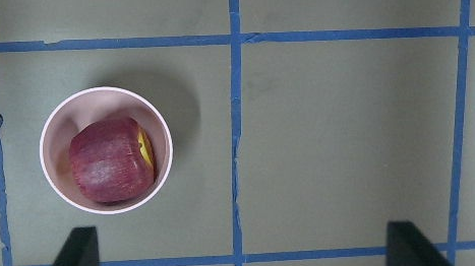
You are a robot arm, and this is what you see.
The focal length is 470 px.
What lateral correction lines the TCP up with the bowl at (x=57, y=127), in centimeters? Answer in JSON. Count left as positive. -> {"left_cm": 15.0}
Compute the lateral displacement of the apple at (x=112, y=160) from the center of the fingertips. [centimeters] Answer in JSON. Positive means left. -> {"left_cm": 9.6}
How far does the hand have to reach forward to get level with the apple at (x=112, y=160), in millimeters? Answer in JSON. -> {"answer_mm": 255}
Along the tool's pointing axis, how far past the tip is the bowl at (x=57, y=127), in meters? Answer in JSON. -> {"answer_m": 0.272}
